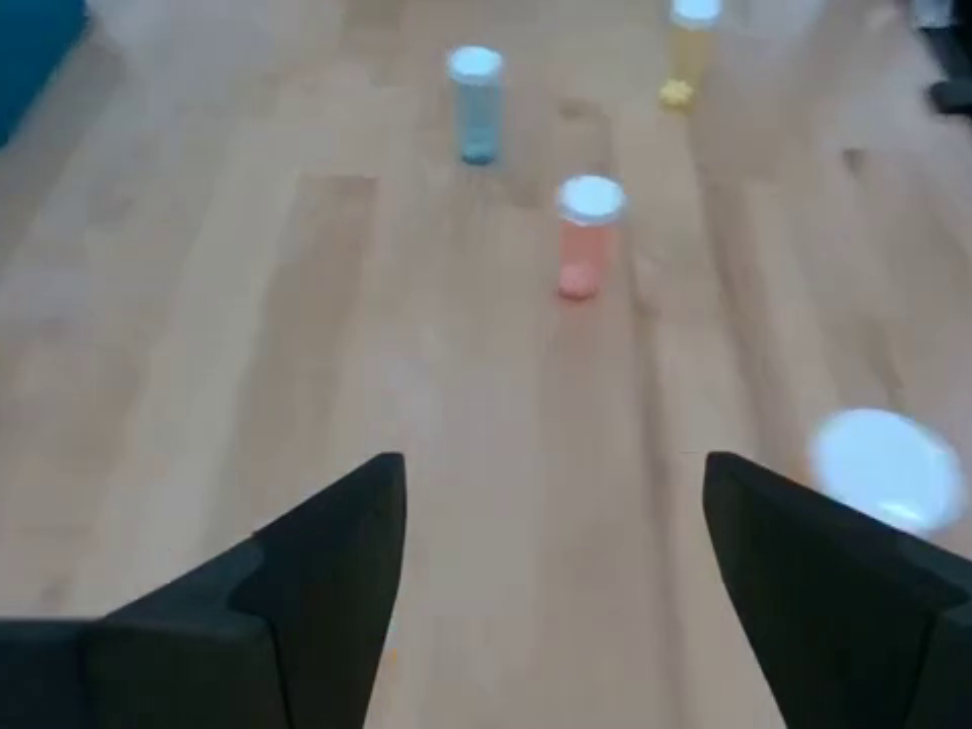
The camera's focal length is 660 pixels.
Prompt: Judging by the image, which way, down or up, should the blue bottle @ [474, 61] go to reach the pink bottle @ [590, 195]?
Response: down

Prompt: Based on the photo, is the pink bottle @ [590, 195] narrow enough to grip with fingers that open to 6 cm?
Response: yes

